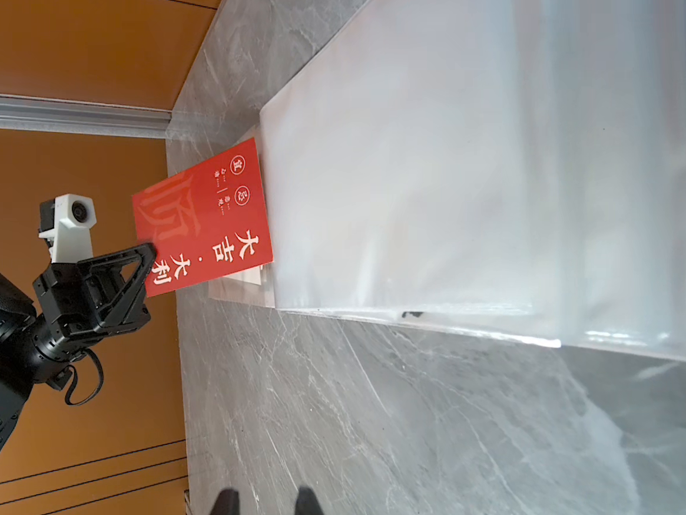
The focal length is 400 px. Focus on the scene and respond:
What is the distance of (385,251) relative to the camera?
0.206 metres

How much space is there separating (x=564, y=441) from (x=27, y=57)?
73.7 centimetres

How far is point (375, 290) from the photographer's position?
21.1cm

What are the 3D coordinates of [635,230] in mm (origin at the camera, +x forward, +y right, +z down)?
(135, 82, -7)

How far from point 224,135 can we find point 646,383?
420 mm

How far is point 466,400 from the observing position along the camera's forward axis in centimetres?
18.9

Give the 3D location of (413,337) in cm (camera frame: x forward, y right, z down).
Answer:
(21.5, 3.4, 3.9)

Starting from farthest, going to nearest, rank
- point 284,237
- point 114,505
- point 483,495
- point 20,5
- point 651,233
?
point 114,505, point 20,5, point 284,237, point 483,495, point 651,233

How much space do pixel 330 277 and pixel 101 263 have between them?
0.770 feet

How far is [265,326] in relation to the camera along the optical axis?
0.373 m

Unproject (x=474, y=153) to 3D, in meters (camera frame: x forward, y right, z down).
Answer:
(0.168, 0.048, -0.037)

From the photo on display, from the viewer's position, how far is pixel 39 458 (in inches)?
24.34

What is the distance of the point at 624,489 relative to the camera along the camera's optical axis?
142 millimetres

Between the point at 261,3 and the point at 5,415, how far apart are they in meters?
0.434

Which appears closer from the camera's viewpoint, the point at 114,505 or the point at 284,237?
the point at 284,237

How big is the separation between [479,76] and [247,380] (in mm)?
356

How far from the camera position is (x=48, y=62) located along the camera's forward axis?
540 mm

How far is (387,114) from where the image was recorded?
0.201 m

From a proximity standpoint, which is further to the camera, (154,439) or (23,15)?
(154,439)

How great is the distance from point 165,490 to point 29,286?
0.469 m

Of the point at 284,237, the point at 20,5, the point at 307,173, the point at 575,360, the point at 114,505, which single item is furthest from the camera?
the point at 114,505

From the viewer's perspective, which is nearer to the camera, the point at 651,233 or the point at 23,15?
the point at 651,233

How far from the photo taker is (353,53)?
8.62 inches
